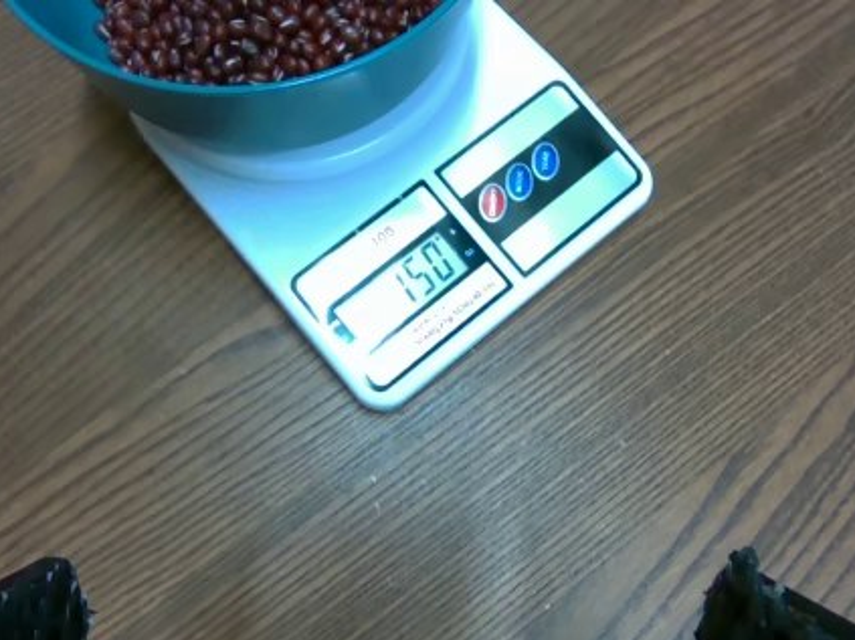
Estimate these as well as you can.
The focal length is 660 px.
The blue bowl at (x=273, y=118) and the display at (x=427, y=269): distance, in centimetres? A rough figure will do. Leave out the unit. 8
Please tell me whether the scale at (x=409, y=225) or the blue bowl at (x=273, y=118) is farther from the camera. scale
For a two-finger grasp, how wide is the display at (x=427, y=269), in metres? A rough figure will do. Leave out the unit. 0.02
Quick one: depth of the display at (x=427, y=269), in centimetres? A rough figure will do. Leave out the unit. 25
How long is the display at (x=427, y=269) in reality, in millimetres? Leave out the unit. 51
